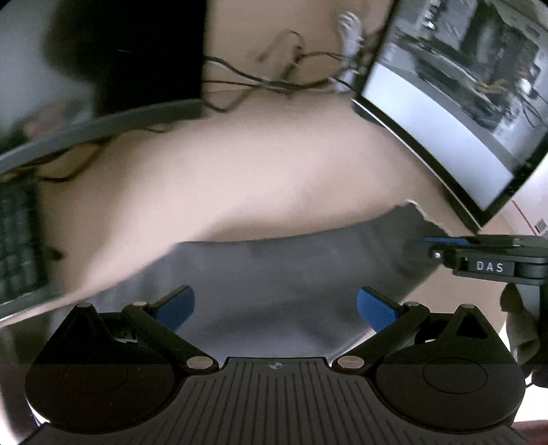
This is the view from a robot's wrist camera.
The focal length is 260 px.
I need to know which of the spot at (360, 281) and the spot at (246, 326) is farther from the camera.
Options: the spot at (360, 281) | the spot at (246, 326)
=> the spot at (360, 281)
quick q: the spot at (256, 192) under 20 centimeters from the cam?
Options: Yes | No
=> No
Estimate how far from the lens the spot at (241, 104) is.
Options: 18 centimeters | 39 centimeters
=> 39 centimeters
